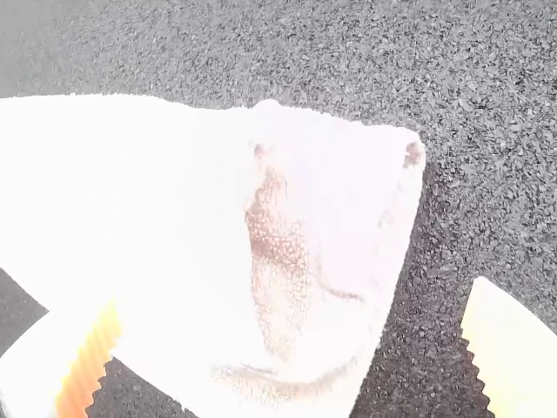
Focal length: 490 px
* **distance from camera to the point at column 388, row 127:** 5.7 inches
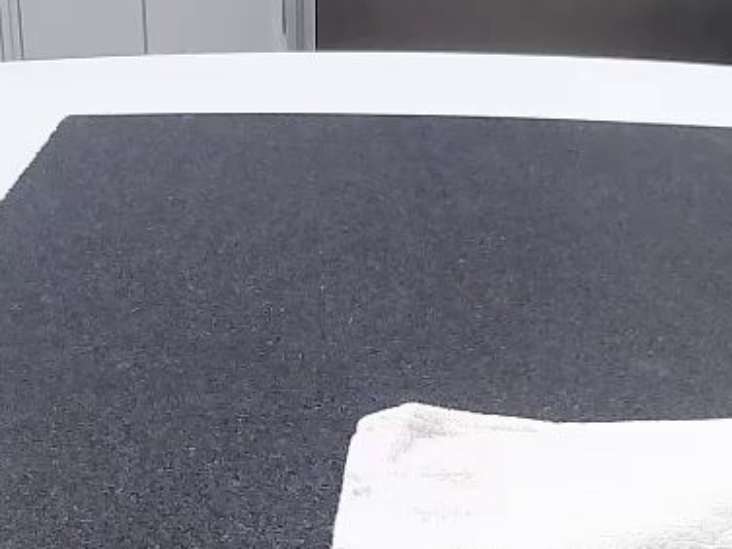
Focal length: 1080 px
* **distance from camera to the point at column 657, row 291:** 23.8 inches
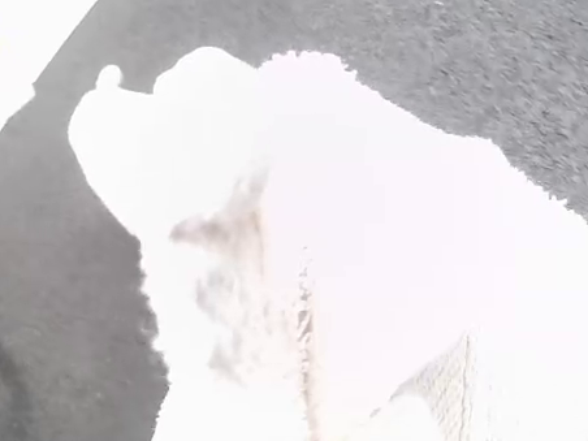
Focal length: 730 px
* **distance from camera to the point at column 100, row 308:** 13.6 inches
